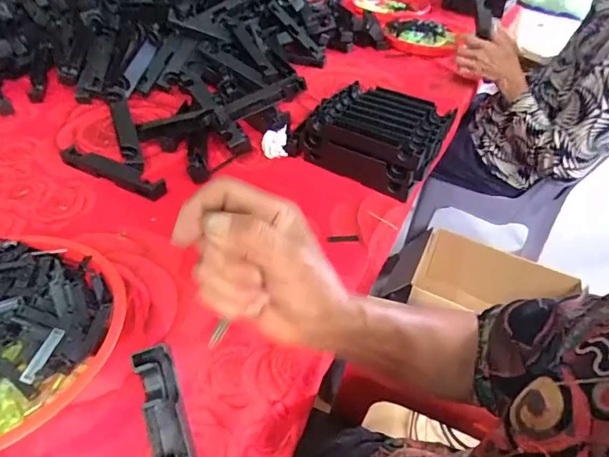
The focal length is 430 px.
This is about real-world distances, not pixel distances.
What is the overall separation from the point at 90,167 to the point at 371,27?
0.84 metres

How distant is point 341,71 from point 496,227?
55.7cm

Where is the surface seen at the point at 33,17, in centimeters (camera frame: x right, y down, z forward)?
(-67.5, -52.4, 106.4)

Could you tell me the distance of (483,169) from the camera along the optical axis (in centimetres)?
101.8

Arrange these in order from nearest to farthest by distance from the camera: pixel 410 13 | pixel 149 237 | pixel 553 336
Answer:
pixel 553 336 < pixel 149 237 < pixel 410 13

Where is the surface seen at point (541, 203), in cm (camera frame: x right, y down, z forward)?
(56.4, -5.8, 102.0)

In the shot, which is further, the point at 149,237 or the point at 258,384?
the point at 149,237

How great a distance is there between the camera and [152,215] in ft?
2.05

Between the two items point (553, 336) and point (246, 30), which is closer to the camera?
point (553, 336)

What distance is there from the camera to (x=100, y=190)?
663 mm

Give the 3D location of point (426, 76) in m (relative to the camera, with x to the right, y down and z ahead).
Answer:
(0.322, -0.399, 1.126)

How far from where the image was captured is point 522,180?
0.96 metres

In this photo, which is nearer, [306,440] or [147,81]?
[306,440]

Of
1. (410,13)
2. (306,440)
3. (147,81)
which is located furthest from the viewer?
(410,13)

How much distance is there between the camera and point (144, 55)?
0.93 m

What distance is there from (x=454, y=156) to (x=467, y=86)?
162 millimetres

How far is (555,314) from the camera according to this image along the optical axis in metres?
0.30

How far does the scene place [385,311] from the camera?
310 millimetres

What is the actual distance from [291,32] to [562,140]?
677mm

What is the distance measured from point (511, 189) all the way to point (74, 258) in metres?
0.91

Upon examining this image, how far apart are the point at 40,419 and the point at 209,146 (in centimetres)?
51.1

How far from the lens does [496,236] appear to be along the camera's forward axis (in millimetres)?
1105

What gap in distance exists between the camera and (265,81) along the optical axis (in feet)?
2.82
